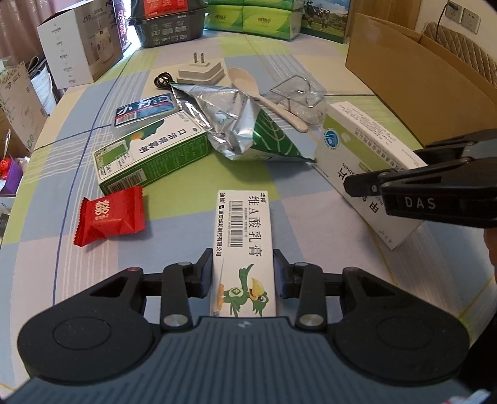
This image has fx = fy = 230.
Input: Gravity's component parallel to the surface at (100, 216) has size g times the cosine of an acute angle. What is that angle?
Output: 82 deg.
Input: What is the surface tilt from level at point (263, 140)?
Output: 28 deg.
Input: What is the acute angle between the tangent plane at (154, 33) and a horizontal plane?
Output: 79 deg.
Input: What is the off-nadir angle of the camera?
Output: 34 deg.
